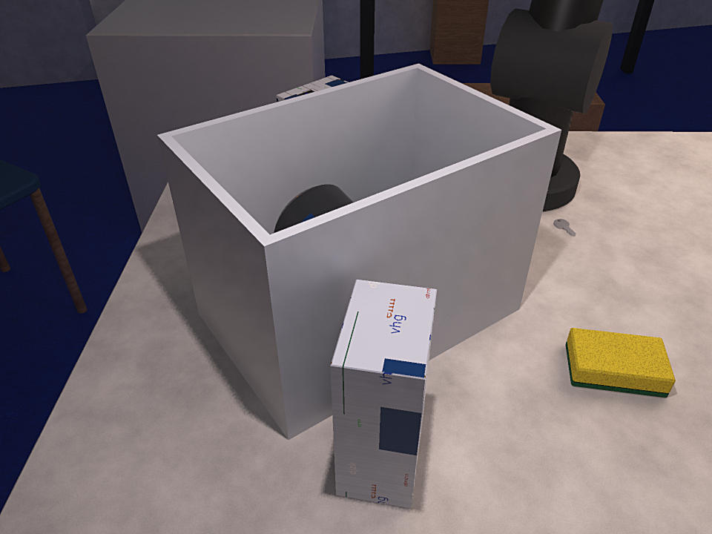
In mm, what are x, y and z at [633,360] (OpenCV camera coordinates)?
(269, 90, 575)

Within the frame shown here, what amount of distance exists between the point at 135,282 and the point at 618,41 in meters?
3.816

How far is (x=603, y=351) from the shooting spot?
0.585 m

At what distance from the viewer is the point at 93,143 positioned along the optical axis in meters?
2.654

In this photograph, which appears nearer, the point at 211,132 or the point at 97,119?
the point at 211,132

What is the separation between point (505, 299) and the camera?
63.7 centimetres

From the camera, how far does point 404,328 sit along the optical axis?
0.418m

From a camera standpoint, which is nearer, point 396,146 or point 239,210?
point 239,210

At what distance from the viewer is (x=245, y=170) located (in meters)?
0.587

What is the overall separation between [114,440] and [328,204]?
0.958ft

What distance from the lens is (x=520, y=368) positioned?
60.2 cm

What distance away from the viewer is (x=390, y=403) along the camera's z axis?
0.405m

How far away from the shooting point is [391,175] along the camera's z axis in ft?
2.340

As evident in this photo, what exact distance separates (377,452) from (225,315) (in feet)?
0.670

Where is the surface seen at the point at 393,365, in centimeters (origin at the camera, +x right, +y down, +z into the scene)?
(2.5, 6.5, 39.2)

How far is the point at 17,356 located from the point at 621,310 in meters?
1.612

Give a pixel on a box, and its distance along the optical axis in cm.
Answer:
(380, 390), 39.8 cm

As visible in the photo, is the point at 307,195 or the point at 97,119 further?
the point at 97,119
